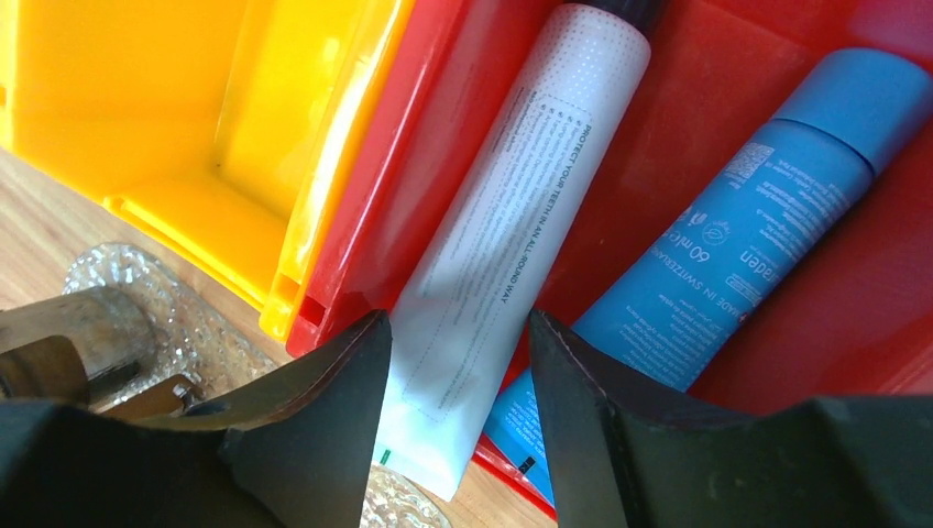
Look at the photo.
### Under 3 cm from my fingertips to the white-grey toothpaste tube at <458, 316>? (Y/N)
Y

